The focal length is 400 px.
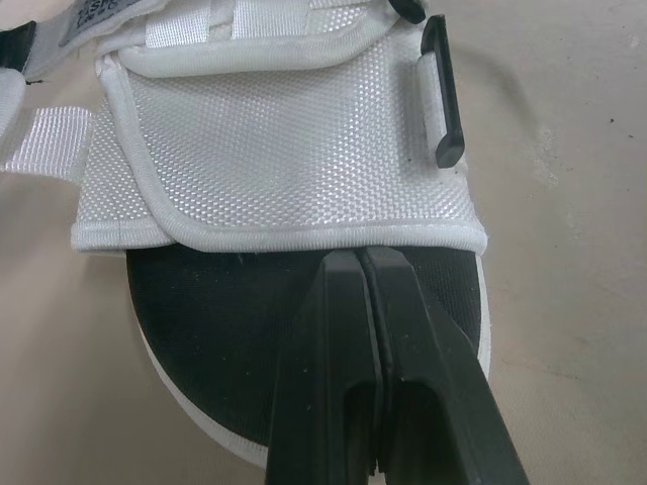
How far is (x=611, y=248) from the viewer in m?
0.120

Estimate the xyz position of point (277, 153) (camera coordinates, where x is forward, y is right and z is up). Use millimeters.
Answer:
(108, -13, 24)

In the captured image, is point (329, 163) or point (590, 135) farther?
point (590, 135)

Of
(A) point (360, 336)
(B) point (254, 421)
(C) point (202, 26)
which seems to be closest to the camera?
(A) point (360, 336)

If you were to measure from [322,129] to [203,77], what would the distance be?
4.4 centimetres

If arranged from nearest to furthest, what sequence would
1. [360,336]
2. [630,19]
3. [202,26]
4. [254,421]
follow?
[360,336]
[254,421]
[202,26]
[630,19]

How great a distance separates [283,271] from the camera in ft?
0.331

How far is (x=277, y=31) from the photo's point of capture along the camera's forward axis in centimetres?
10.9

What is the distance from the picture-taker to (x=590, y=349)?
0.108 metres

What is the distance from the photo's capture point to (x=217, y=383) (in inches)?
3.69

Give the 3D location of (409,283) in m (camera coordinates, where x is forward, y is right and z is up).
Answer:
(0.071, 0.015, -0.007)

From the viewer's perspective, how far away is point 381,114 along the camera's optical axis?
0.105 m

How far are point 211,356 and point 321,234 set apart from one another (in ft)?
0.131

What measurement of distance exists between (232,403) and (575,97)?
0.161 metres

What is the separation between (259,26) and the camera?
0.111 meters

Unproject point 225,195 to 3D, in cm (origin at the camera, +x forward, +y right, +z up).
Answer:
(10.5, -2.6, 1.2)

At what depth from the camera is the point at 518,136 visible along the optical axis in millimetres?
146

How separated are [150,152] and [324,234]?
59mm

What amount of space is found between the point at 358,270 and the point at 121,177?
0.078 metres

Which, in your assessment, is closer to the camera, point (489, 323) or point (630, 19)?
point (489, 323)

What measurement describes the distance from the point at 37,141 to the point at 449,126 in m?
0.125

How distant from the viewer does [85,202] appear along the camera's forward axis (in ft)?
0.371

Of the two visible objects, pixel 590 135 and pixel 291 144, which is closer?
pixel 291 144
